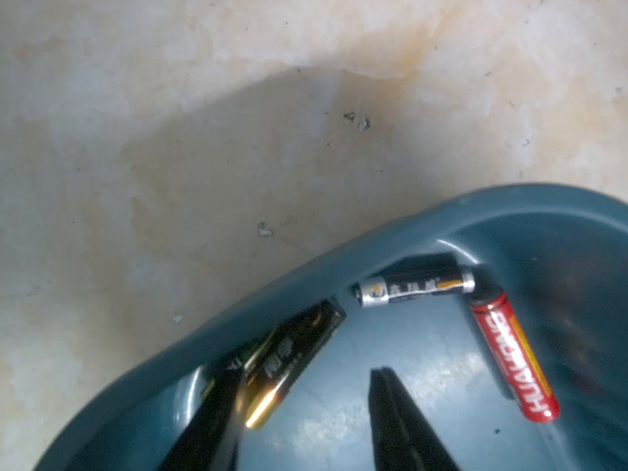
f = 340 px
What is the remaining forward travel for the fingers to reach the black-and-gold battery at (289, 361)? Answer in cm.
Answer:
Around 1.7 cm
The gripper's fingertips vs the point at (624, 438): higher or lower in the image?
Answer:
Higher
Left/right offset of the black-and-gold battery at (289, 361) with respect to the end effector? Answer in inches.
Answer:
Left 0.4 in
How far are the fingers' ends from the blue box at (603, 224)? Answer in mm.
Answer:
Around 78 mm
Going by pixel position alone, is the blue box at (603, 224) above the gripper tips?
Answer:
Yes
